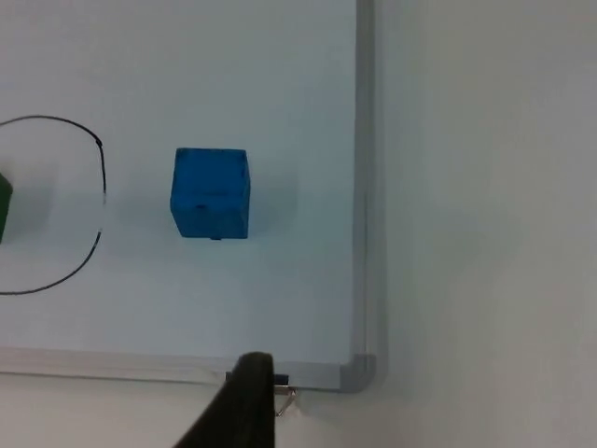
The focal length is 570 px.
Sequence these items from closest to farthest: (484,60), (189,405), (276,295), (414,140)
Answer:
1. (189,405)
2. (276,295)
3. (414,140)
4. (484,60)

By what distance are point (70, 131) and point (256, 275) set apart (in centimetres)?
20.5

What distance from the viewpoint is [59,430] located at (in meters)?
0.38

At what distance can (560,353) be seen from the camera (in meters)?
0.39

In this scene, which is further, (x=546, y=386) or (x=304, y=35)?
(x=304, y=35)

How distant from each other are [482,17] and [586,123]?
14.0cm

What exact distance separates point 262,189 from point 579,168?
253 mm

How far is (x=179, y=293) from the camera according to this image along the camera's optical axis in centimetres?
41.0

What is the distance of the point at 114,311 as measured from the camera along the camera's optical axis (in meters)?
0.41

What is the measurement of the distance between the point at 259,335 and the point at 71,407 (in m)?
0.13

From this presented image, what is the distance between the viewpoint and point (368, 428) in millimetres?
374

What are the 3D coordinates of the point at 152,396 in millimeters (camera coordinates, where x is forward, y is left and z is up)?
(385, 97, -105)

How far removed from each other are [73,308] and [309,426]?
185mm

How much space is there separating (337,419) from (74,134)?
30.9cm

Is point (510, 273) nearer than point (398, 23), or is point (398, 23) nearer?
point (510, 273)

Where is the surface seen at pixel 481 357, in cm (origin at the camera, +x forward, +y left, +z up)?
(39.2, -12.6, -8.1)

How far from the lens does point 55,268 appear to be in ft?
1.38

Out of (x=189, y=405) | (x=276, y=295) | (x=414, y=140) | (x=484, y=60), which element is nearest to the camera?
(x=189, y=405)

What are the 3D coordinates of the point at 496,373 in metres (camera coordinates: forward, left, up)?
(0.388, -0.135, -0.090)

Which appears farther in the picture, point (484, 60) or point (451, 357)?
point (484, 60)

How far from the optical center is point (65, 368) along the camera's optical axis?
0.39 m

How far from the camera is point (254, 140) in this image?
0.47 meters

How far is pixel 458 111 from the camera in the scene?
0.48 metres
